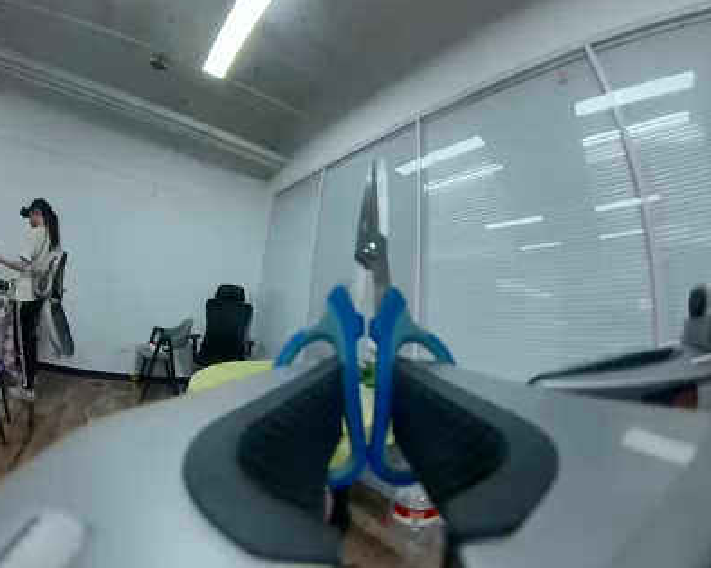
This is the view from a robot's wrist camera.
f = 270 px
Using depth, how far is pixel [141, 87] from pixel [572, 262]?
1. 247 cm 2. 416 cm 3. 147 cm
2.
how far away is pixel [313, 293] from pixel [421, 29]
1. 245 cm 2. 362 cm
1.
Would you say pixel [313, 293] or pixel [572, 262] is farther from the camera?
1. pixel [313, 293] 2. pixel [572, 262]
1.
